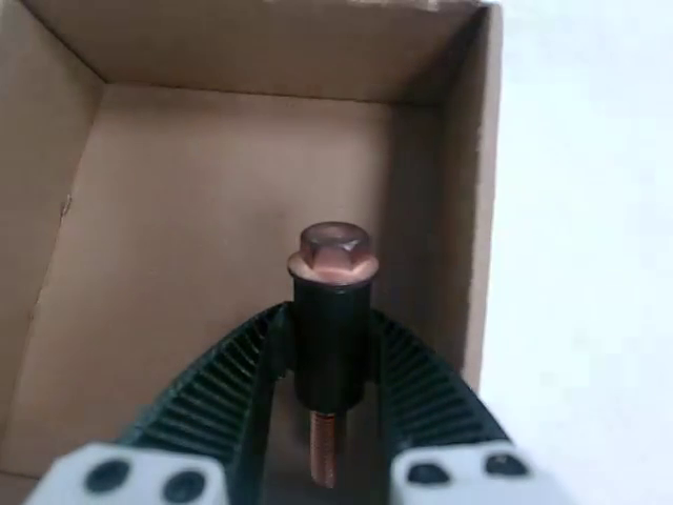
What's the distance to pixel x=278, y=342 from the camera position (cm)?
12.2 centimeters
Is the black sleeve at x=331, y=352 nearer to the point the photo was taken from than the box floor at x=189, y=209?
yes
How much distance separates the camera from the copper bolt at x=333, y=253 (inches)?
4.5 inches
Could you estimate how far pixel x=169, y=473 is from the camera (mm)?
73 millimeters
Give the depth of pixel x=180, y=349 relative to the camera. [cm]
17.1 centimeters
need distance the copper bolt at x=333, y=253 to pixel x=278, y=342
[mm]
28 millimeters
